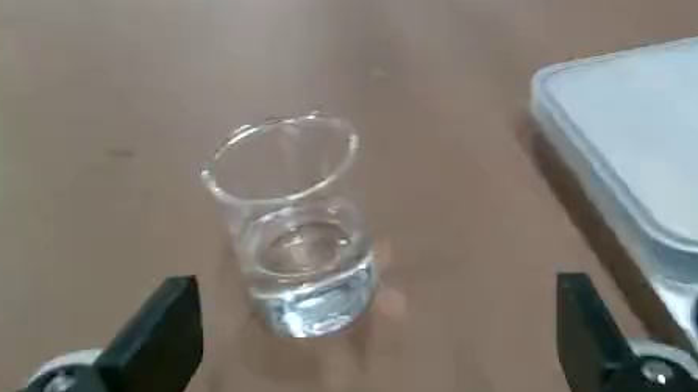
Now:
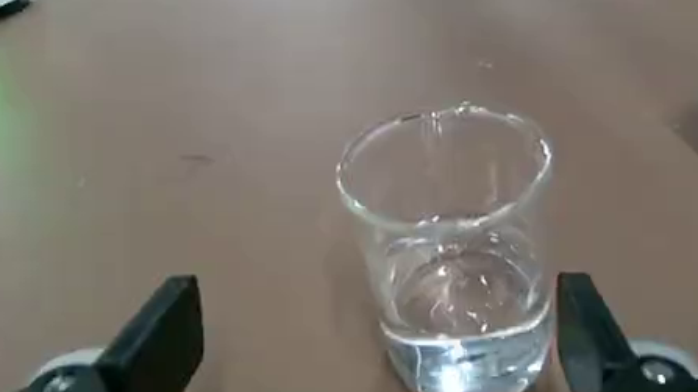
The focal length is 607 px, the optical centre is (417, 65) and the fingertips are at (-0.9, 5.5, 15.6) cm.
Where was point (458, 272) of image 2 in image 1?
[310, 238]
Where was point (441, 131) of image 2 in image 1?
[295, 134]
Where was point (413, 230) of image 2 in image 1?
[269, 208]
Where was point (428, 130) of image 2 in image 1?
[284, 133]
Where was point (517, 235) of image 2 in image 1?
[349, 208]
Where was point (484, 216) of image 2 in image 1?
[303, 192]
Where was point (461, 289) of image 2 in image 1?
[308, 252]
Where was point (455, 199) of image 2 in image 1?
[299, 183]
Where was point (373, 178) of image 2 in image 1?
[239, 171]
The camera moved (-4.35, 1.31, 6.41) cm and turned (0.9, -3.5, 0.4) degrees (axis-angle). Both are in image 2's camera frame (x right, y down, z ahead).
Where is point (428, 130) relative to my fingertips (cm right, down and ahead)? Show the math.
Match in image 1: (284, 133)
Lens distortion: small
With the camera's turn undone = (284, 133) rotated by (-0.9, 3.5, -0.4) degrees = (323, 143)
Parallax in x = 323 - 428 = -105 px
Pixels from centre = 323 - 417 = -94 px
Depth = (focal length * move right - pixels from centre * move ahead) / parallax = (607 * (-4.35) - (-94) * 6.41) / (-105) = (-2640.45 - (-602.54)) / (-105) = -2037.91 / (-105) = 19.4 cm
Right of the camera = (x - centre x) * depth / focal length = (428 - 417) * 19.4 / 607 = 0.4 cm
Down from the camera = (y - centre y) * depth / focal length = (130 - 65) * 19.4 / 607 = 2.1 cm
Offset = (right, down, depth) - fingertips = (0.4, 2.1, 19.4) - (-0.9, 5.5, 15.6) = (1.3, -3.4, 3.8) cm
Between the fingers? no
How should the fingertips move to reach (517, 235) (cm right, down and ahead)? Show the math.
Match in image 1: (349, 208)
Lens distortion: small
With the camera's turn undone = (349, 208) rotated by (-0.9, 3.5, -0.4) degrees = (387, 218)
Parallax in x = 387 - 517 = -130 px
Pixels from centre = 387 - 417 = -30 px
Depth = (focal length * move right - pixels from centre * move ahead) / parallax = (607 * (-4.35) - (-30) * 6.41) / (-130) = (-2640.45 - (-192.3)) / (-130) = -2448.15 / (-130) = 18.8 cm
Right of the camera = (x - centre x) * depth / focal length = (517 - 417) * 18.8 / 607 = 3.1 cm
Down from the camera = (y - centre y) * depth / focal length = (235 - 65) * 18.8 / 607 = 5.3 cm
Offset = (right, down, depth) - fingertips = (3.1, 5.3, 18.8) - (-0.9, 5.5, 15.6) = (4.0, -0.2, 3.2) cm
Between the fingers? no
